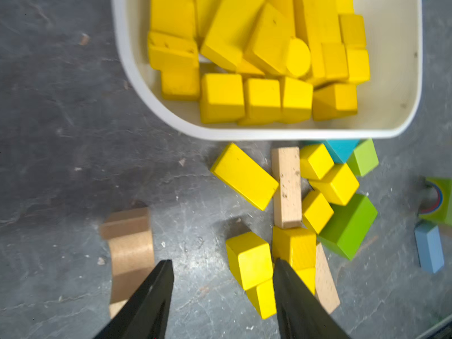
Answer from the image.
If a vertical line swept across the image from left to right, which would it hit last: the blue block at (426,231) or the small yellow cube at (338,185)?
Answer: the blue block
Suppose the blue block at (426,231) and the small yellow cube at (338,185) swapped spots. In the image, which side of the blue block at (426,231) would the small yellow cube at (338,185) then be on: right or left?
Answer: right
